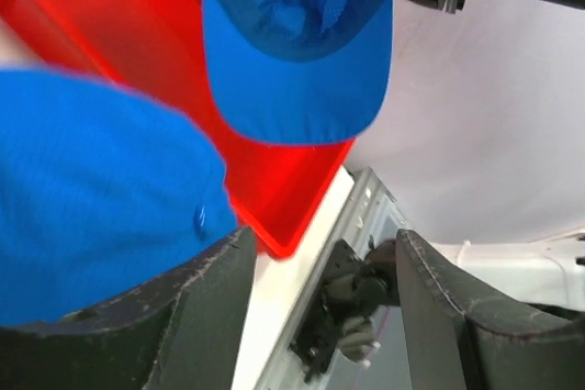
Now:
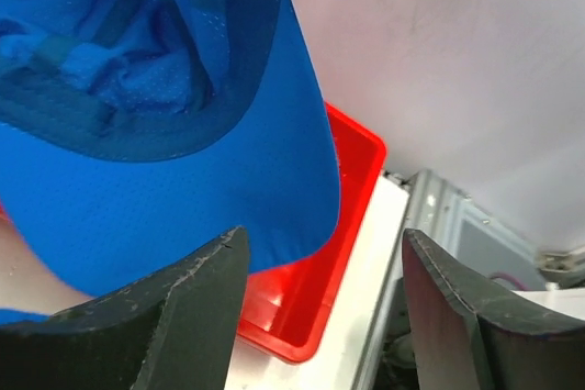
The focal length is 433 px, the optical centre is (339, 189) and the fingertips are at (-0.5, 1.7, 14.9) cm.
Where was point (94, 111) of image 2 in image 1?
[258, 18]
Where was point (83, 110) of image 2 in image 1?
[253, 15]
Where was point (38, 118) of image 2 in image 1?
[234, 9]
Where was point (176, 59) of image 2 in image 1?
[298, 10]
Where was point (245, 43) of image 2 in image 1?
[356, 11]
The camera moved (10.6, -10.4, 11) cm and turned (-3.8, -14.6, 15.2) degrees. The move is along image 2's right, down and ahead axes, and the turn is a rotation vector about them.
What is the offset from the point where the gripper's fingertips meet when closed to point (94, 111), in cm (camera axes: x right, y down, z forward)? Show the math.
In image 1: (258, 18)
Lens distortion: small
With the camera's turn undone = (258, 18) rotated by (3.8, 14.6, -15.2) degrees = (322, 2)
Shift in x = 322 − 94 = 228 px
Pixels from centre = 322 − 339 = -17 px
Depth = (focal length × move right − pixels from centre × move ahead) ÷ shift = (433 × 10.6 − (-17) × 11) ÷ 228 = (4589.8 − (-187)) ÷ 228 = 4776.8 ÷ 228 = 21.0 cm
Right of the camera = (x − centre x) × depth ÷ focal length = (94 − 339) × 21.0 ÷ 433 = -11.9 cm
Down from the camera = (y − centre y) × depth ÷ focal length = (111 − 189) × 21.0 ÷ 433 = -3.8 cm
From the fingertips = (right, down, depth) − fingertips = (-11.9, -3.8, 21.0) − (-0.5, 1.7, 14.9) = (-11.4, -5.5, 6.1) cm
Would the fingertips close on that exact spot? no
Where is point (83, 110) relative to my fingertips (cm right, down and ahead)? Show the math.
In image 1: (253, 15)
Lens distortion: small
With the camera's turn undone = (253, 15) rotated by (3.8, 14.6, -15.2) degrees = (316, 1)
Shift in x = 316 − 83 = 233 px
Pixels from centre = 316 − 339 = -23 px
Depth = (focal length × move right − pixels from centre × move ahead) ÷ shift = (433 × 10.6 − (-23) × 11) ÷ 233 = (4589.8 − (-253)) ÷ 233 = 4842.8 ÷ 233 = 20.8 cm
Right of the camera ≈ -12.5 cm
Down from the camera ≈ -3.9 cm
From the fingertips = (right, down, depth) − fingertips = (-12.5, -3.9, 20.8) − (-0.5, 1.7, 14.9) = (-12.0, -5.6, 5.9) cm
Would the fingertips close on that exact spot? no
